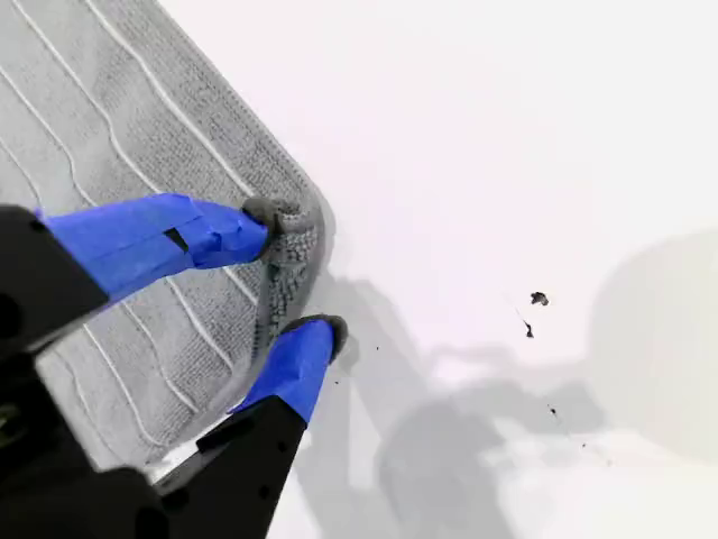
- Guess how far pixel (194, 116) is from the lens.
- Roughly 15.6cm.
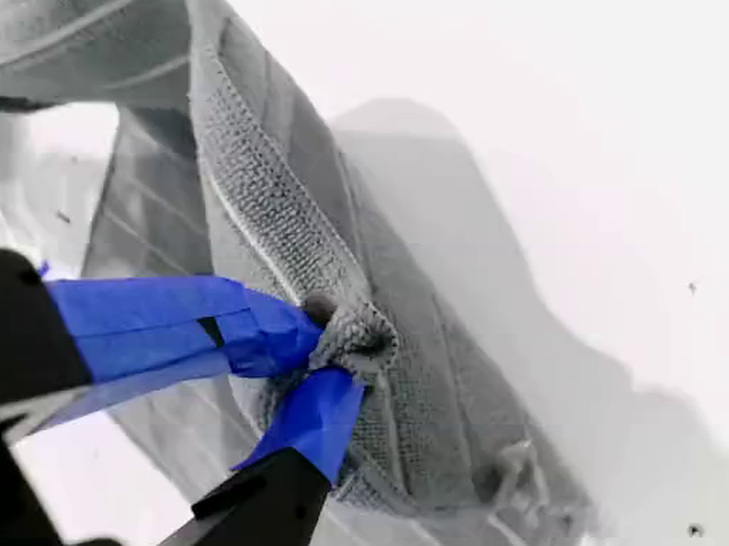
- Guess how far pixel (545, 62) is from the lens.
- Roughly 19.6cm.
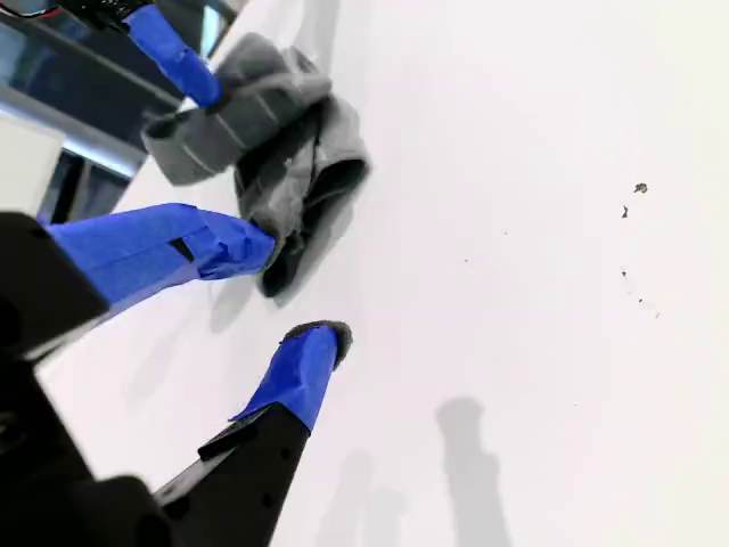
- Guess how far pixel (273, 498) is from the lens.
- Roughly 8.7cm.
